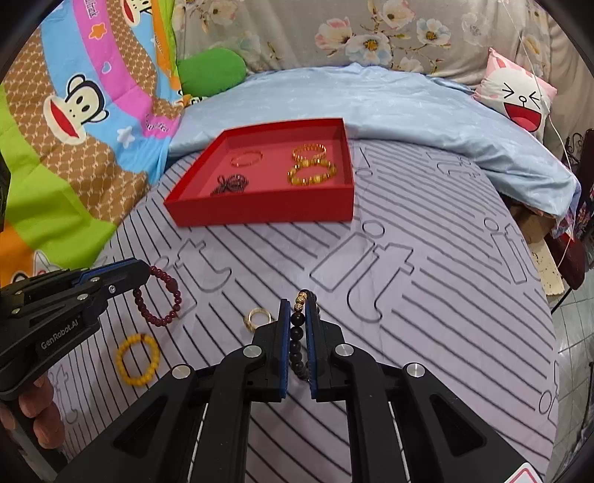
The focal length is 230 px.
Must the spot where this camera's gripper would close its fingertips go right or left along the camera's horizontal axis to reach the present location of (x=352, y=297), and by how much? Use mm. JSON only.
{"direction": "right", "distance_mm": 49}

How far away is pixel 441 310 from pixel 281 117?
0.471 m

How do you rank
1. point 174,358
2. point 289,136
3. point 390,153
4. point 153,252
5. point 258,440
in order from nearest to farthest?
point 258,440
point 174,358
point 153,252
point 390,153
point 289,136

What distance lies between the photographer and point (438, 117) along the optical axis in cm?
41.5

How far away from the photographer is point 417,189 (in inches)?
11.37

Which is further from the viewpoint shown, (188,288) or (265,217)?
(265,217)

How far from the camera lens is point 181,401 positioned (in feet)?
0.155

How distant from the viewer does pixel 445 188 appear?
28.4cm

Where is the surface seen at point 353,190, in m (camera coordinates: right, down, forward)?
(0.056, -0.060, 0.225)

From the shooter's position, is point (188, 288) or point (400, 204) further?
point (400, 204)

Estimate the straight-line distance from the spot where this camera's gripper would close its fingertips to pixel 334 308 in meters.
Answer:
0.078

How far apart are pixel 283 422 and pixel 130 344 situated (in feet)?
0.609

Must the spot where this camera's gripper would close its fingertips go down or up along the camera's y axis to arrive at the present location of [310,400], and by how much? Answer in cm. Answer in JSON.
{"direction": "down", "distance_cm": 8.0}

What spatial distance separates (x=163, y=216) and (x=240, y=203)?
0.566 ft

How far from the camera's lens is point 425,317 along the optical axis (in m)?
0.177

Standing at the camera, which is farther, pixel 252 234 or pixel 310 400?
pixel 252 234

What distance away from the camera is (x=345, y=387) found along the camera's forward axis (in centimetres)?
6.0

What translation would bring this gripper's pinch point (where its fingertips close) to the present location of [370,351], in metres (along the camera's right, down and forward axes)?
(0.058, 0.046, 0.040)

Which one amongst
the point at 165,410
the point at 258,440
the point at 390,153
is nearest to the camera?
the point at 165,410

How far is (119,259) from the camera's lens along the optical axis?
0.279m

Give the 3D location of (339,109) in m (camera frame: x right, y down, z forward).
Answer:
(0.093, -0.318, 0.447)

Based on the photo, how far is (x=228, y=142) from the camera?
0.429 m

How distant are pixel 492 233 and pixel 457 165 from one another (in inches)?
6.94

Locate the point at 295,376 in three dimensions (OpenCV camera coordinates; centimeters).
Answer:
(-0.2, 10.1, 16.5)

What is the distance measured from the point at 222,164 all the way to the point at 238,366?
413mm

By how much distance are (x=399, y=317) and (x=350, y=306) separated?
4.6 centimetres

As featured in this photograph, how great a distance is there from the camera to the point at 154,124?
510 mm
